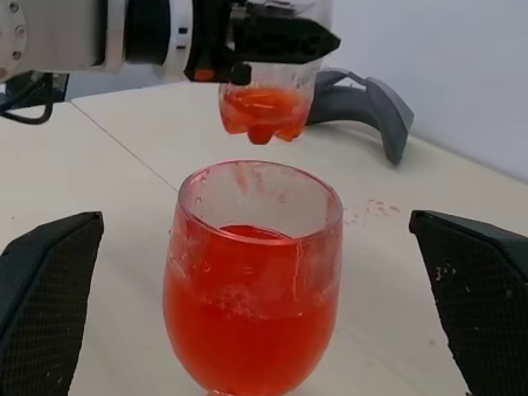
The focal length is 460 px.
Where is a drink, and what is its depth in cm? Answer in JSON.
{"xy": [251, 328], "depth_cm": 15.3}
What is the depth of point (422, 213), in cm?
10.0
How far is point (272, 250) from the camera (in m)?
0.146
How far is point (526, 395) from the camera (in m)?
0.067
